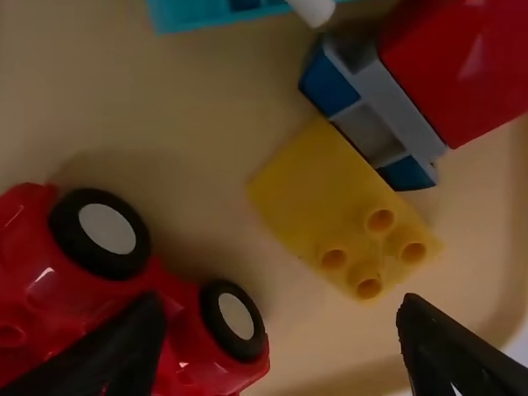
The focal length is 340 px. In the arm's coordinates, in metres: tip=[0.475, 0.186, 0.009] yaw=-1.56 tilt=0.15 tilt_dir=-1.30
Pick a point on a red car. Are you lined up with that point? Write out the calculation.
Red car: at (43, 312)
Spot straight below the gripper: (268, 259)
Gap right in the image ~ -0.055 m
Gap up in the image ~ 0.014 m, ignoring height (the point only appears below the landing spot because of the viewpoint)
Image right, in the arm's axes = (cos(yaw), sin(yaw)) = (cos(-1.56), sin(-1.56)) = (0.011, -1.000)
Image up, in the arm's axes = (-sin(yaw), cos(yaw)) = (1.000, 0.011)
Move = gap right * image right + gap up * image up = -0.055 * (0.011, -1.000) + 0.014 * (1.000, 0.011) = (0.013, 0.055) m
Goal = tip + move = (0.475, 0.186) + (0.013, 0.055) = (0.488, 0.241) m
Distance to move = sqrt(0.013**2 + 0.055**2) = 0.057 m
Lined up (within 0.02 m)? 0.057 >= 0.02, so no
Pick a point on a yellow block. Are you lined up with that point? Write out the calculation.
Yellow block: at (327, 207)
Spot straight below the gripper: (268, 259)
Gap right in the image ~ 0.014 m
Gap up in the image ~ 0.027 m
Image right, in the arm's axes = (cos(yaw), sin(yaw)) = (cos(-1.56), sin(-1.56)) = (0.011, -1.000)
Image up, in the arm's axes = (-sin(yaw), cos(yaw)) = (1.000, 0.011)
Move = gap right * image right + gap up * image up = 0.014 * (0.011, -1.000) + 0.027 * (1.000, 0.011) = (0.027, -0.014) m
Goal = tip + move = (0.475, 0.186) + (0.027, -0.014) = (0.502, 0.172) m
Distance to move = sqrt(0.027**2 + (-0.014)**2) = 0.030 m
Lined up (within 0.02 m)? 0.030 >= 0.02, so no
